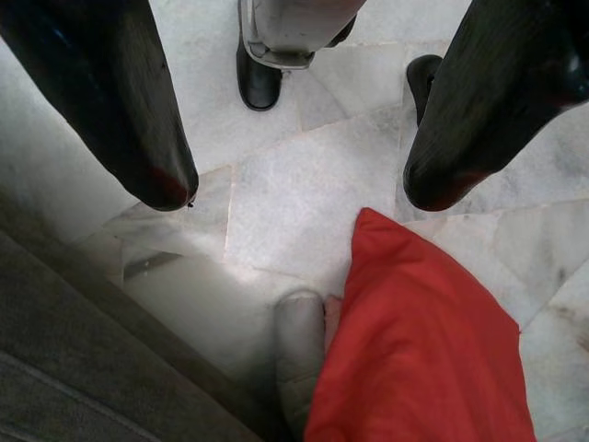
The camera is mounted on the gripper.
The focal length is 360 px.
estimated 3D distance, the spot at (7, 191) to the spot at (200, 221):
12.0 inches
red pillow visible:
1
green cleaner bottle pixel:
no green cleaner bottle in this image
